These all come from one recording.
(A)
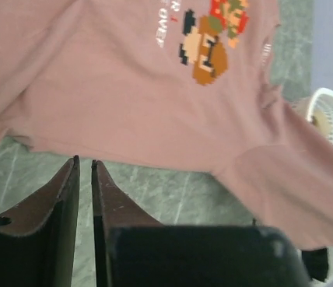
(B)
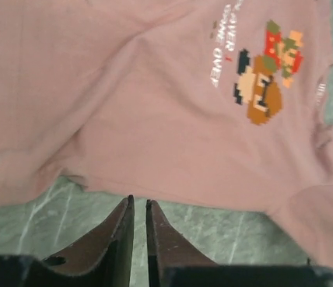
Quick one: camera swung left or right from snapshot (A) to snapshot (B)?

left

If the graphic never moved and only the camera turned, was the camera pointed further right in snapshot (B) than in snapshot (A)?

no

